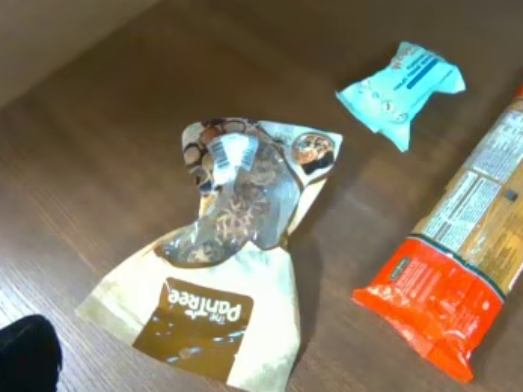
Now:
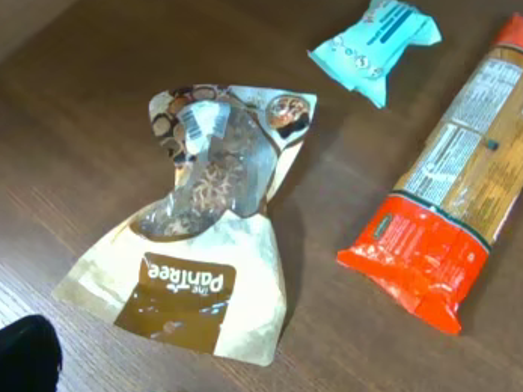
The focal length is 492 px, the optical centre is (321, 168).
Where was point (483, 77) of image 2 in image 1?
[504, 128]
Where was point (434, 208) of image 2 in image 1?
[452, 254]
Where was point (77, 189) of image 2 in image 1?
[104, 209]
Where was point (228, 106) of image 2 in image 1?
[256, 139]
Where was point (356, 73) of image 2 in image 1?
[381, 116]
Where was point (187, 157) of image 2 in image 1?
[213, 186]
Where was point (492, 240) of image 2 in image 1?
[507, 290]
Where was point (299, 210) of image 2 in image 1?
[318, 246]
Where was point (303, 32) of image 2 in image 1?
[332, 73]
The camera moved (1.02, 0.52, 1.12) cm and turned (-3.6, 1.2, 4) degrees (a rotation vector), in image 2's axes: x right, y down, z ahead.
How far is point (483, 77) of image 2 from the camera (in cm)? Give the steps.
In image 1: (504, 128)
Lens distortion: small
Corrected for the turn = (504, 128) rotated by (3.6, -1.2, -4) degrees = (489, 85)
Parallax in y = 85 - 77 = 8 px, too small to triangulate
Depth ~ 42.7 cm
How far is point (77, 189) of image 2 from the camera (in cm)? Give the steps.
In image 1: (104, 209)
Lens distortion: small
Corrected for the turn = (104, 209) rotated by (3.6, -1.2, -4) degrees = (95, 194)
Parallax in x = 95 - 77 = 18 px
Pixels from centre = 95 - 321 = -226 px
Depth = (focal length * move right - pixels from centre * move ahead) / parallax = (492 * 1.02 - (-226) * 1.12) / 18 = (501.84 - (-253.12)) / 18 = 754.96 / 18 = 41.9 cm
